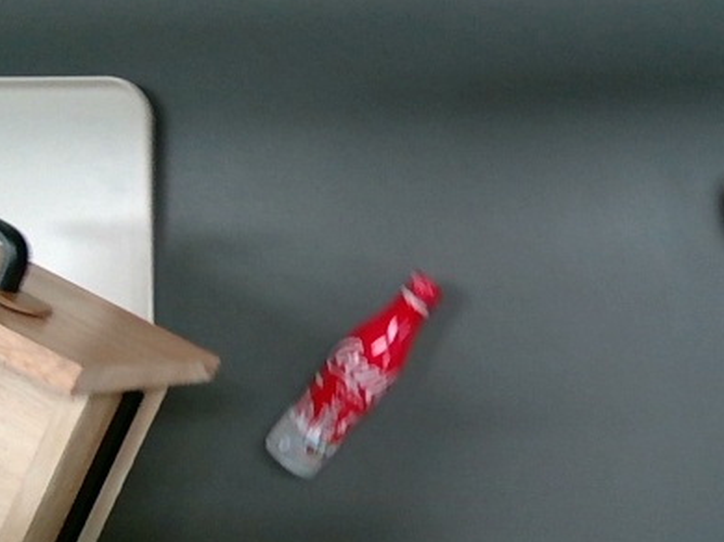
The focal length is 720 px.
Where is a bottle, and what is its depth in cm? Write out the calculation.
Pixel: (359, 372)
Edge pixels: (284, 467), (430, 280)
Size in the image = √((430 - 284)² + (467 - 280)²) = 237 px
Real size ≈ 19.6 cm
Distance from the camera = focal length × real size / size in the image = 720 × 19.6 / 237 = 59.5 cm
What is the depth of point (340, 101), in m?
0.60
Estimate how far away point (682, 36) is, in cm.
57.3
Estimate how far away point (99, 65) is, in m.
0.61
